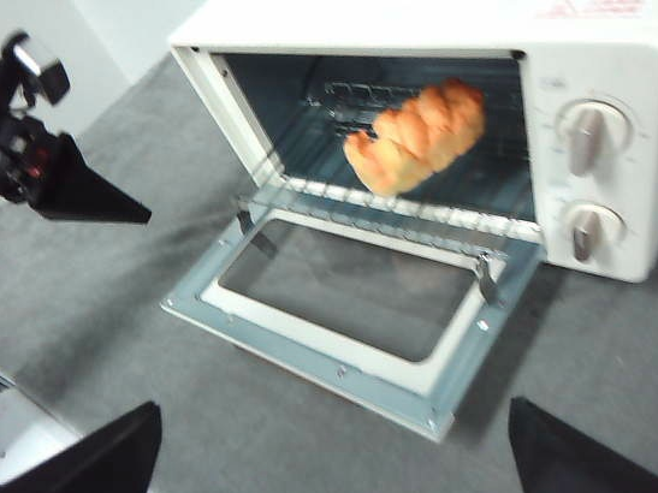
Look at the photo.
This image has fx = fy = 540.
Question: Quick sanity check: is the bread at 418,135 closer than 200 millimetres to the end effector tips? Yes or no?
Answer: No

